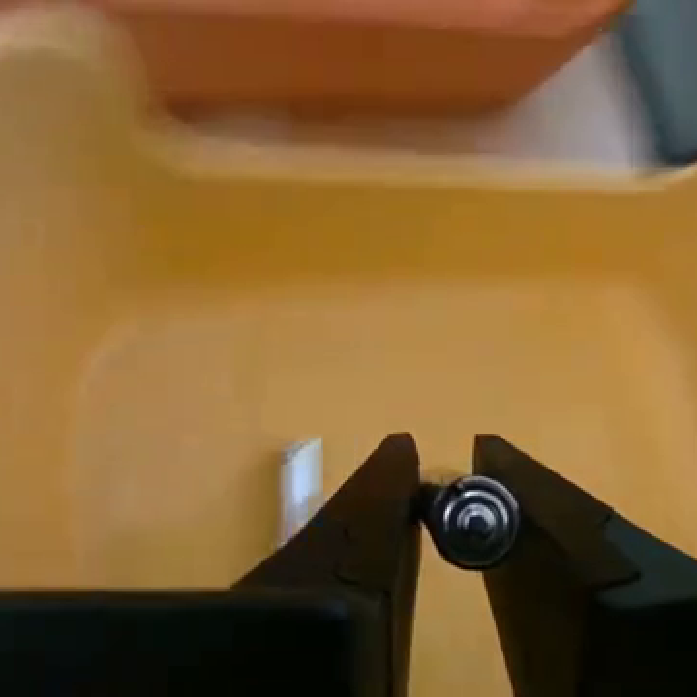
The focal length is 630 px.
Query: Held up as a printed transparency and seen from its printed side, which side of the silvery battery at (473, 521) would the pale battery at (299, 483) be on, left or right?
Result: left
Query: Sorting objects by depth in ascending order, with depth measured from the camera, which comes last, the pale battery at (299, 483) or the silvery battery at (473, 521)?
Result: the pale battery
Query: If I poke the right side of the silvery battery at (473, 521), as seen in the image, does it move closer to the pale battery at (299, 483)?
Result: yes
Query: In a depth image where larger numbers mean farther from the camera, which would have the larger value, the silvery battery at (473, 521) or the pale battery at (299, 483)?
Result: the pale battery
